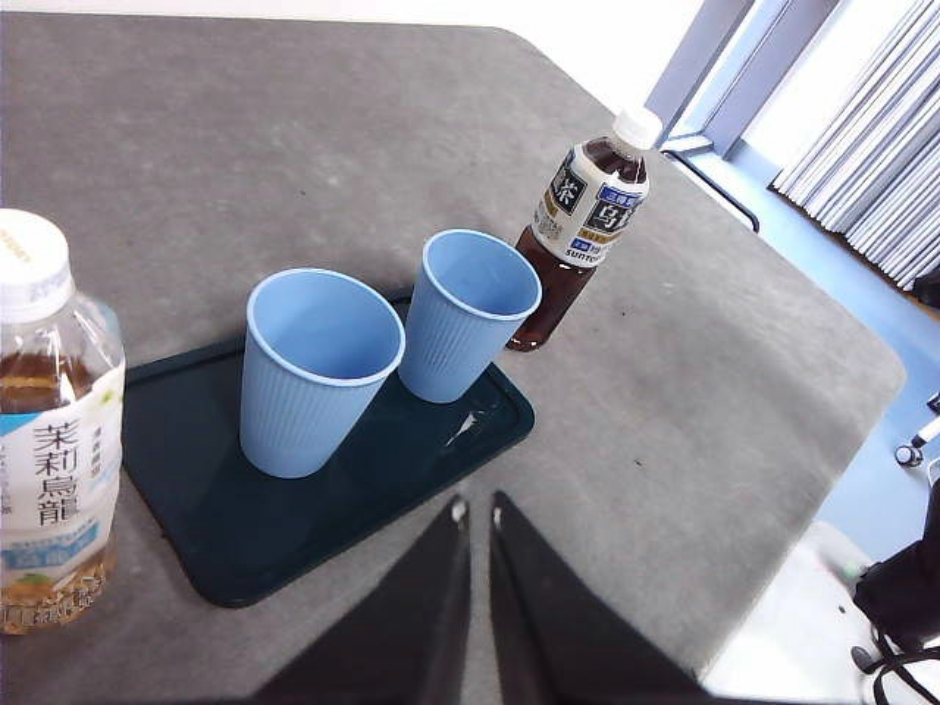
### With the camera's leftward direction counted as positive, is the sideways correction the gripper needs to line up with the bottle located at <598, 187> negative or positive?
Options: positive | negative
negative

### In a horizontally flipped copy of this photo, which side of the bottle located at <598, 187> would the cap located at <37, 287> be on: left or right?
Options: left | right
right

